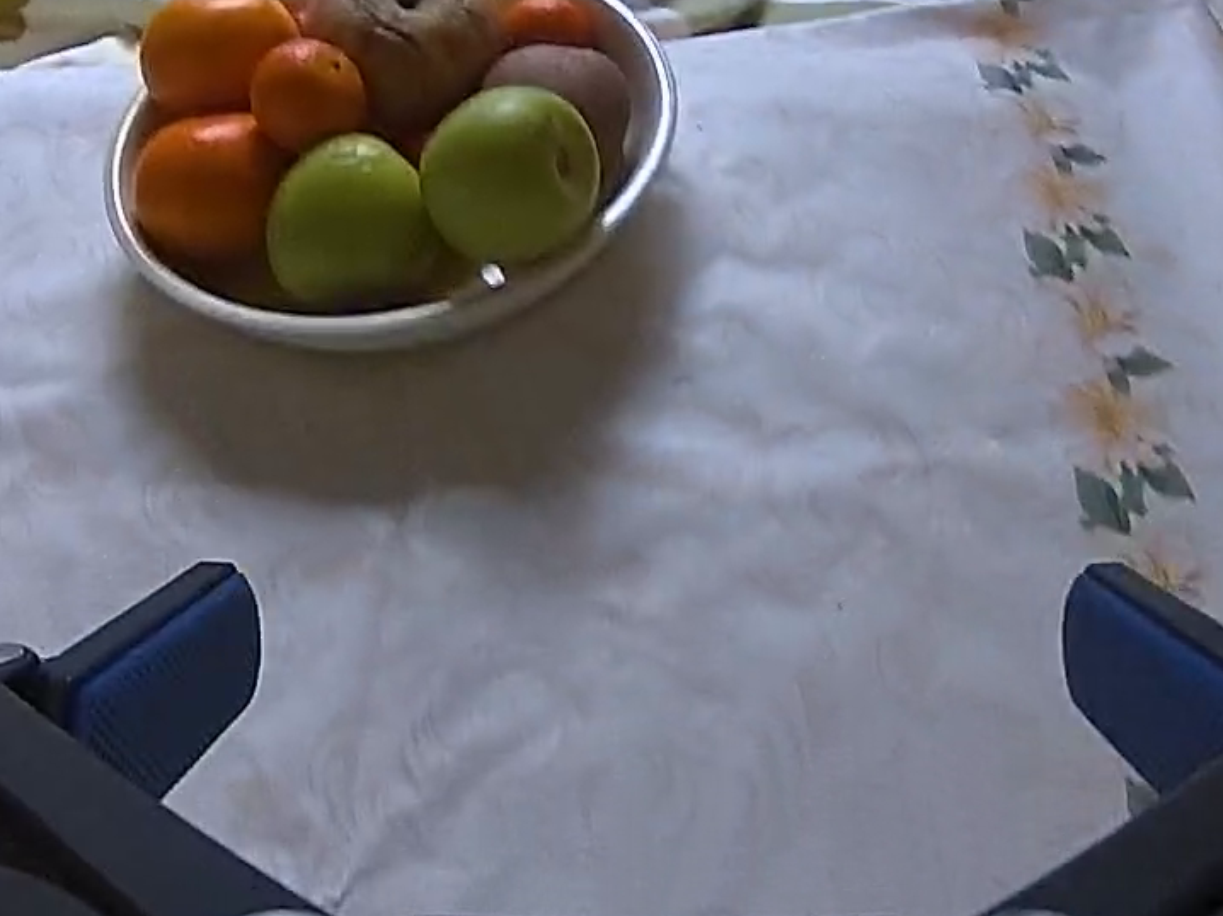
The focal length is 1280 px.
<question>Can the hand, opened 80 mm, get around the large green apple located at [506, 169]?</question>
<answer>Yes</answer>
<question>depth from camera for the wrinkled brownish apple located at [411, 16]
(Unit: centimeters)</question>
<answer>40.4 cm</answer>
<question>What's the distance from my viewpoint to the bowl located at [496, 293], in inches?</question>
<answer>14.0 in</answer>
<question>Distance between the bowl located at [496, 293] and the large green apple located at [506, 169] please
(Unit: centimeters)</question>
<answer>3.5 cm</answer>
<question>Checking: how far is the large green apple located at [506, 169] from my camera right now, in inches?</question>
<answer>13.9 in</answer>
